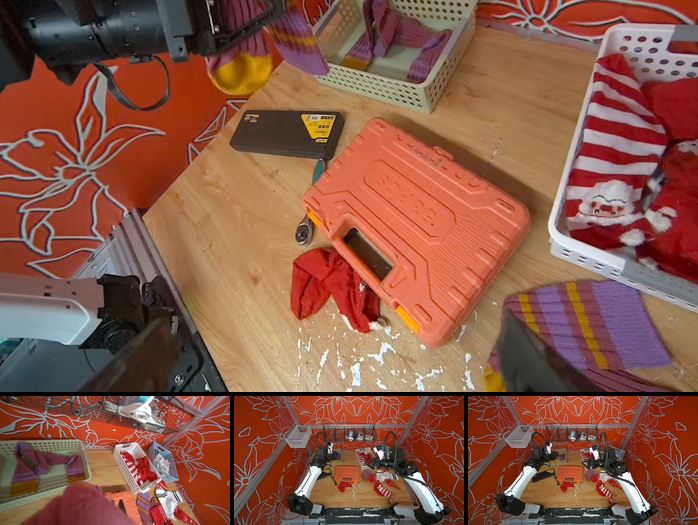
the purple mustard-toed sock seen at column 245, row 71 fingertip range ... 30.3 centimeters
